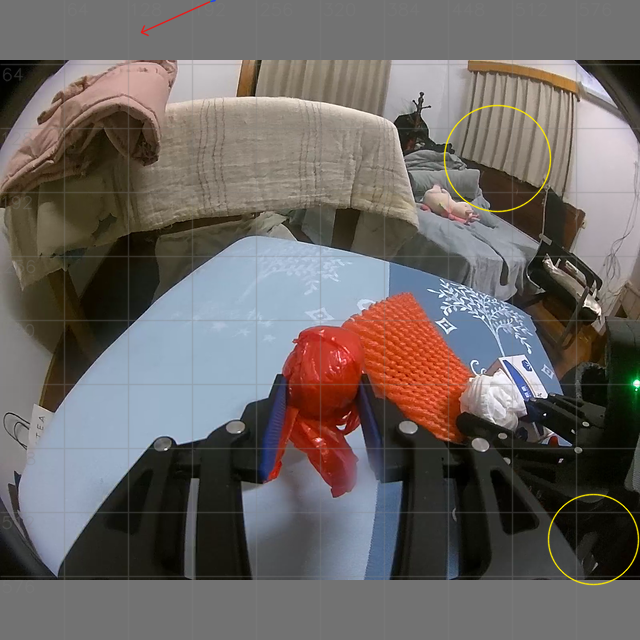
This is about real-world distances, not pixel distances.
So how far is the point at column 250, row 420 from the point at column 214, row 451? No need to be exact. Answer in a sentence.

The direct distance between the point at column 250, row 420 and the point at column 214, row 451 works out to 2 cm.

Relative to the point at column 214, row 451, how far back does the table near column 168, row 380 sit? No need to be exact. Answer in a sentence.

Behind the point at column 214, row 451, at a greater camera distance, sits the table near column 168, row 380, by 12 cm.

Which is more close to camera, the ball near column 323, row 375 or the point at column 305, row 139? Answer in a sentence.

Of the ball near column 323, row 375 and the point at column 305, row 139, the camera is closer to the ball near column 323, row 375.

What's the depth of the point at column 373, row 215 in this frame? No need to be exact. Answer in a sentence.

The distance between the camera and the point at column 373, row 215 comes out to 59 cm.

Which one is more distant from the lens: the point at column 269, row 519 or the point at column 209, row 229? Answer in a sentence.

Checking the point at column 269, row 519 against the point at column 209, row 229, the farther from the camera turns out to be the point at column 209, row 229.

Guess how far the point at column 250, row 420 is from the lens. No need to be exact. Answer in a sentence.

The range from the camera to the point at column 250, row 420 is 8 cm.

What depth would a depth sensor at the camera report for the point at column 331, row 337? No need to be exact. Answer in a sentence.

The point at column 331, row 337 lies at roughly 12 cm from the camera.

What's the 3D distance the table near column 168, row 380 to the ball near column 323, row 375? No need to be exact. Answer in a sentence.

The direct distance between the table near column 168, row 380 and the ball near column 323, row 375 works out to 16 cm.

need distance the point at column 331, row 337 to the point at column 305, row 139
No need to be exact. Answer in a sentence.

From the point at column 331, row 337 to the point at column 305, row 139 it is 50 cm.

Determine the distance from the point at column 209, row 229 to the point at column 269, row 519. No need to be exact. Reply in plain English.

Straight-line distance, the point at column 209, row 229 to the point at column 269, row 519: 197 cm.

